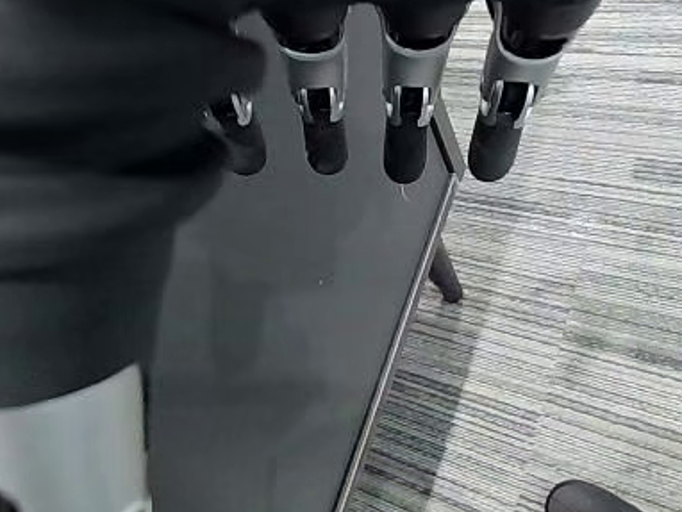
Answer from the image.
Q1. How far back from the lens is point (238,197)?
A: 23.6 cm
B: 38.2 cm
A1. A

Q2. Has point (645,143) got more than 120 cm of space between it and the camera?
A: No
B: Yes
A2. A

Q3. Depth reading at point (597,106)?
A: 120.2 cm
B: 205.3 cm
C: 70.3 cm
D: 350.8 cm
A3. C

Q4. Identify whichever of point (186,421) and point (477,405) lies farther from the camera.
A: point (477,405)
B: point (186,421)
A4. A

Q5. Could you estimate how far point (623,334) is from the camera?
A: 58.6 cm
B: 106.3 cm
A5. A

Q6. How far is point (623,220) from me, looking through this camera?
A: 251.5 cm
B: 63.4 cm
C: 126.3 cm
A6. B

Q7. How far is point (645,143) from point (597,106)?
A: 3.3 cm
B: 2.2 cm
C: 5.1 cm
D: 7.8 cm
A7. D

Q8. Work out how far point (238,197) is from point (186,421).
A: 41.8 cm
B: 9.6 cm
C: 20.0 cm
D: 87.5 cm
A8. B

